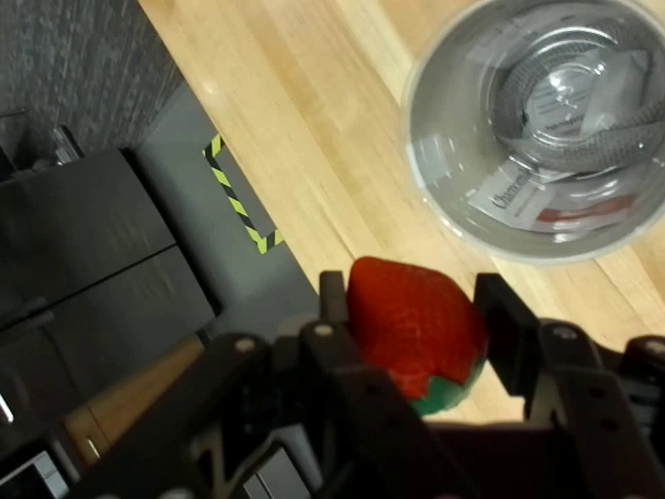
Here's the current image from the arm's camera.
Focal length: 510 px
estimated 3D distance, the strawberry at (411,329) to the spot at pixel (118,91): 242.7cm
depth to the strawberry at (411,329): 14.3cm
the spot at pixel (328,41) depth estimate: 35.8cm
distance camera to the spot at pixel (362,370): 10.1cm
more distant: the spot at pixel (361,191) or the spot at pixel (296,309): The spot at pixel (296,309)
